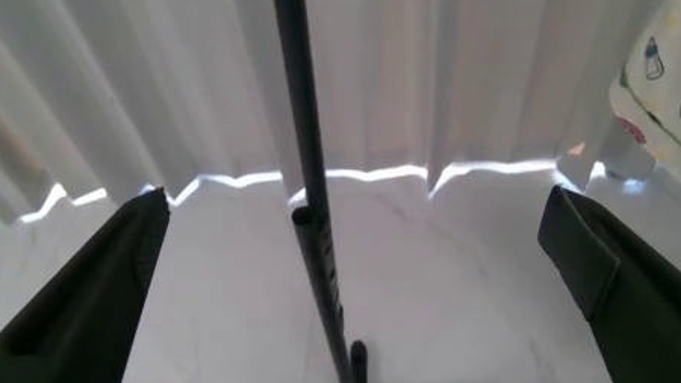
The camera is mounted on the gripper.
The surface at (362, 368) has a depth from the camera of 42 in.
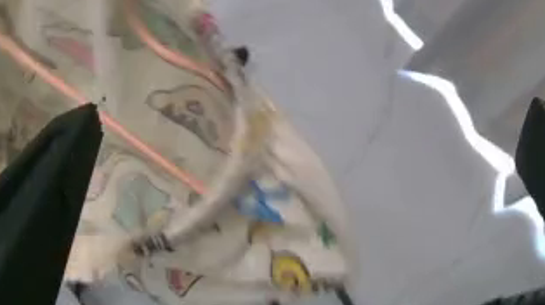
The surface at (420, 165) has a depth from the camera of 56 in.
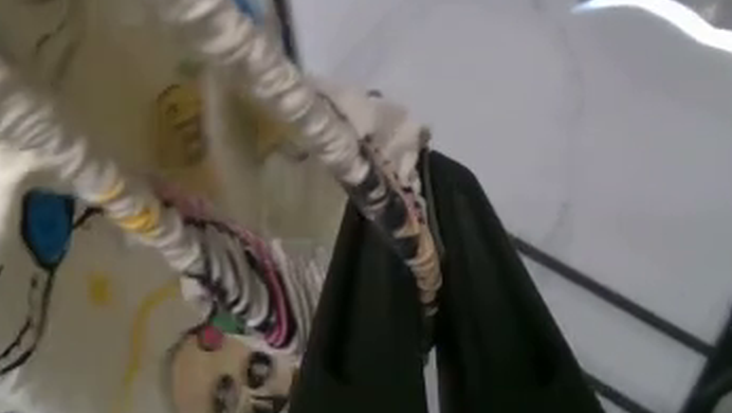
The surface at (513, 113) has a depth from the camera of 51 in.
